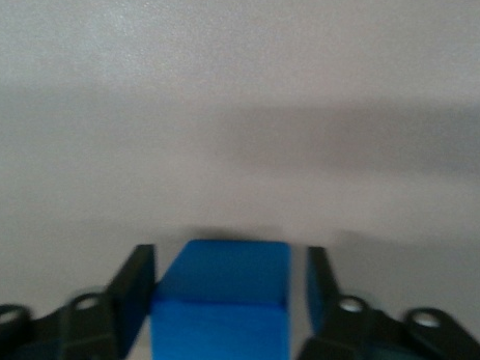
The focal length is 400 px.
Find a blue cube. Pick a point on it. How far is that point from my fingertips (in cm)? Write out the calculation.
Where the fingertips would meet: pixel (234, 267), depth: about 16.4 cm
Blue cube: pixel (222, 306), depth: about 13.2 cm
Ahead = object depth - fingertip depth = 13.2 - 16.4 = -3.2 cm
Right of the fingertips: about -0.2 cm
Down from the fingertips: about 0.2 cm
Total distance = sqrt(ahead^2 + right^2 + down^2) = sqrt((-3.2)^2 + (-0.2)^2 + 0.2^2) = 3.2 cm
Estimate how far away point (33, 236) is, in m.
0.190
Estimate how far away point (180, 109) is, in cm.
17.6
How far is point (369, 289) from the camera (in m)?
0.177
